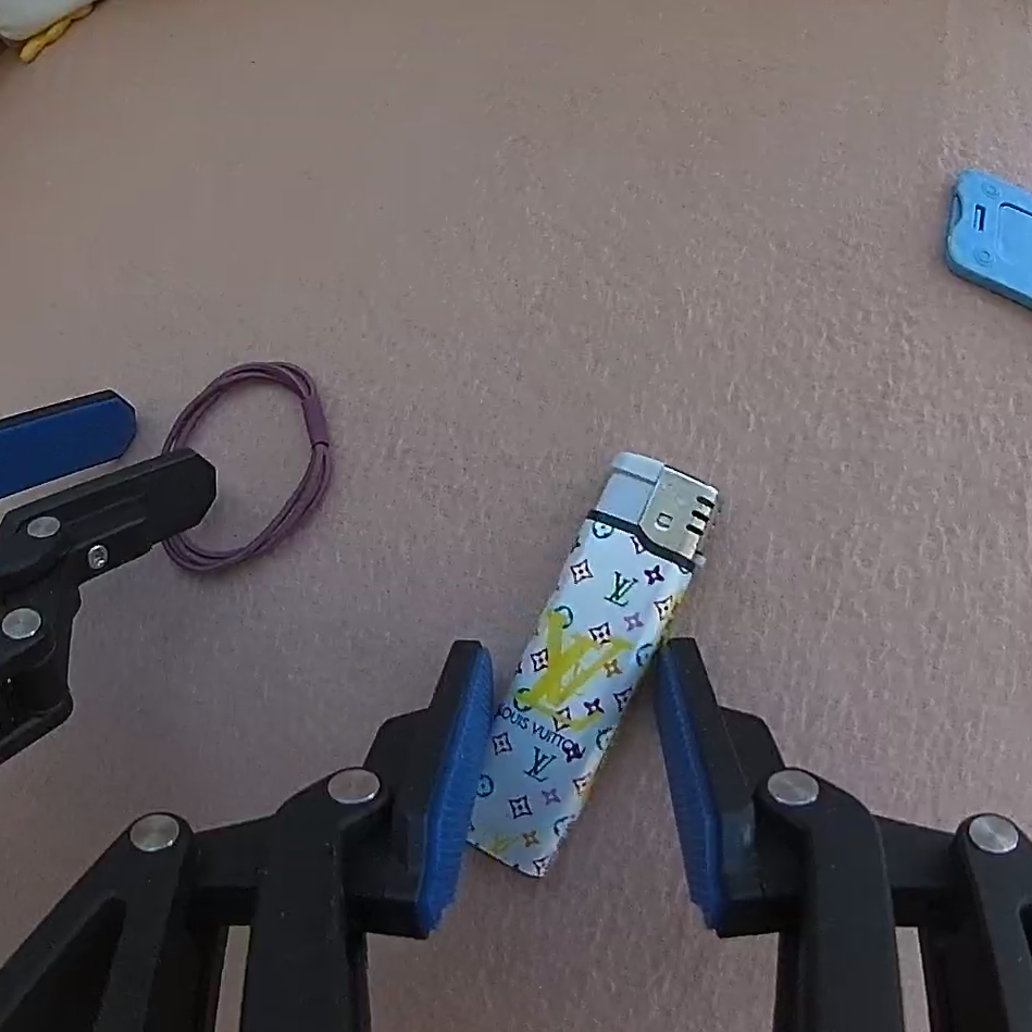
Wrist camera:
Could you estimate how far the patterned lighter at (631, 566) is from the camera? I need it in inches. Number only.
4.8
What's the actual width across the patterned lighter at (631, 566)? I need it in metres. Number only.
0.021
